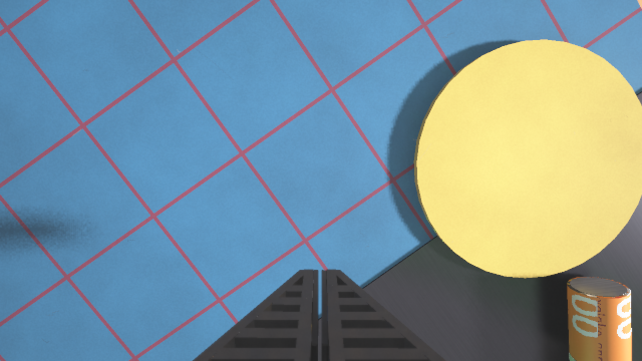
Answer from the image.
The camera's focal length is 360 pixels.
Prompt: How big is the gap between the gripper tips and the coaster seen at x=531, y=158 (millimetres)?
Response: The fingertips are 104 mm from the coaster seen at x=531, y=158.

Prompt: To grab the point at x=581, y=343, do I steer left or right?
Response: That's right.

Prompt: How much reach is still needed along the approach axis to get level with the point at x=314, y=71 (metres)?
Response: Estimated 0.058 m.

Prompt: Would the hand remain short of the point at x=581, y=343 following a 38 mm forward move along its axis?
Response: no

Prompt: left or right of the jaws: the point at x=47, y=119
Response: Should be left.

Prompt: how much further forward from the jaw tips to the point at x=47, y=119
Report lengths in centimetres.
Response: Around 5.1 cm forward.

